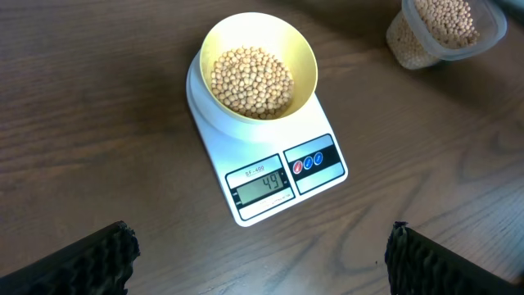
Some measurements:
Question: pointing line of jaws within 1.6 inches of the scale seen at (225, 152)
Return a boolean.
Answer: False

Question: I want to touch the bowl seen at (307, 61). How should I move, in my own frame?
Answer: 1.8 inches right, 1.2 inches up, 8.9 inches forward

Question: Going 12 inches along the direction the fingers point: short of the scale still? Return a boolean.
Answer: False

